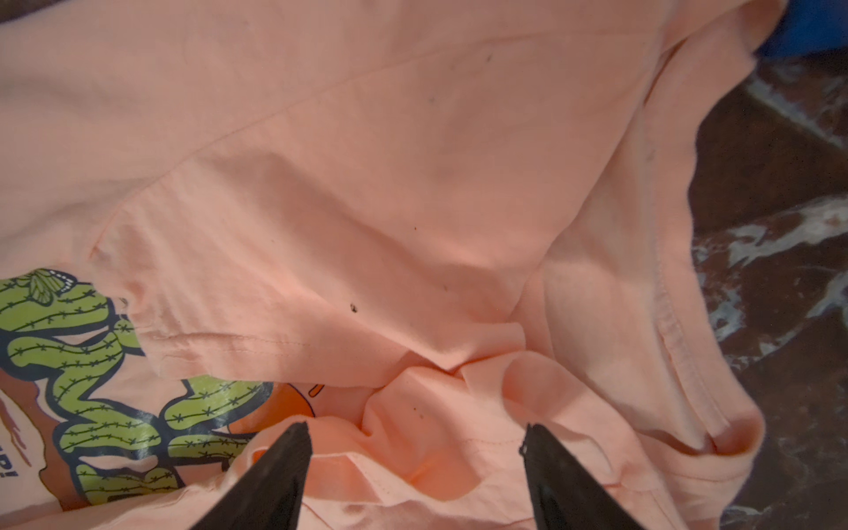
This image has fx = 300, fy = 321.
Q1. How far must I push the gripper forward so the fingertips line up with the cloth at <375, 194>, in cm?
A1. 7.1 centimeters

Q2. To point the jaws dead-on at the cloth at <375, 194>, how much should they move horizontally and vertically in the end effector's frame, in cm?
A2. Left 1.5 centimeters, then up 5.5 centimeters

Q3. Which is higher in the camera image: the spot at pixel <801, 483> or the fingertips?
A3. The fingertips

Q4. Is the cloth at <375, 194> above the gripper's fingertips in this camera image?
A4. Yes

